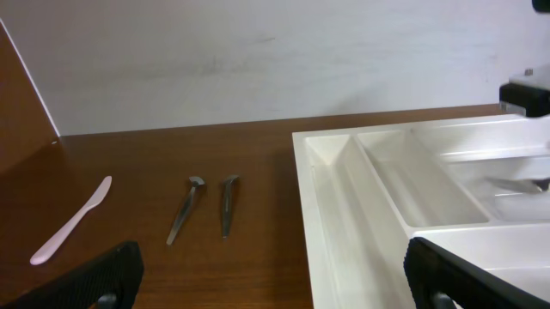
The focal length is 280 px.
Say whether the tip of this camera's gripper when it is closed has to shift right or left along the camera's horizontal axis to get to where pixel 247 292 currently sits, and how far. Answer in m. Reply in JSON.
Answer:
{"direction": "left", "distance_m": 0.027}

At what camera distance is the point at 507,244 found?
249 millimetres

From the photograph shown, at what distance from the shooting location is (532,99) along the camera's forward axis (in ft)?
0.79

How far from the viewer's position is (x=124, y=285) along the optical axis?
84 mm

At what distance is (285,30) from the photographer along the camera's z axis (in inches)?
21.62

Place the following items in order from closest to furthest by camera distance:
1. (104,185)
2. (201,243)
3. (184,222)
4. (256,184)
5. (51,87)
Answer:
(201,243) → (184,222) → (256,184) → (104,185) → (51,87)

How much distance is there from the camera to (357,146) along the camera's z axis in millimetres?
403

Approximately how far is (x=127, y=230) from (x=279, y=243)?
199mm

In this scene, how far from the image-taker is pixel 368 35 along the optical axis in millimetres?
550

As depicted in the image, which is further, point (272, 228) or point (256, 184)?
point (256, 184)

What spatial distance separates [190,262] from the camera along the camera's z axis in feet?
1.00

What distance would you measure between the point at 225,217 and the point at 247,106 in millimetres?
324

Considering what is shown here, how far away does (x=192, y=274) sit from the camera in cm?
29.1

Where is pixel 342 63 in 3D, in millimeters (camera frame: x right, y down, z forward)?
(137, -191, 576)

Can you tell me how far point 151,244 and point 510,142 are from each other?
1.773 ft

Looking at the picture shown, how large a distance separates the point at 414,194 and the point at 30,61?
0.78 m

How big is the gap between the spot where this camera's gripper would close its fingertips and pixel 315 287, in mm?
139

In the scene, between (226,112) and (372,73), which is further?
(226,112)

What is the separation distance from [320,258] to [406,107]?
497 mm

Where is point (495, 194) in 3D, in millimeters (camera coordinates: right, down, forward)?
(280, 50, 352)

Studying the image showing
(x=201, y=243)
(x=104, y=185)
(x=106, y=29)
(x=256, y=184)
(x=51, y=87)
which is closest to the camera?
(x=201, y=243)

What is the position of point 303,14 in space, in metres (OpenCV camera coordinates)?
(0.053, -0.272, 0.535)

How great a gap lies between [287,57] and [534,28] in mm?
481

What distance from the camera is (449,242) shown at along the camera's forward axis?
0.25 meters

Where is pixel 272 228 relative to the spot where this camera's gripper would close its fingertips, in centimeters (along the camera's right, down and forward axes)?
(-0.3, 5.6, 24.6)

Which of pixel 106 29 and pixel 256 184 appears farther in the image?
pixel 106 29

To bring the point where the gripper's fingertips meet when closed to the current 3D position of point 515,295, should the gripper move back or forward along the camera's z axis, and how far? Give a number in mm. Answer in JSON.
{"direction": "back", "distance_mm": 38}
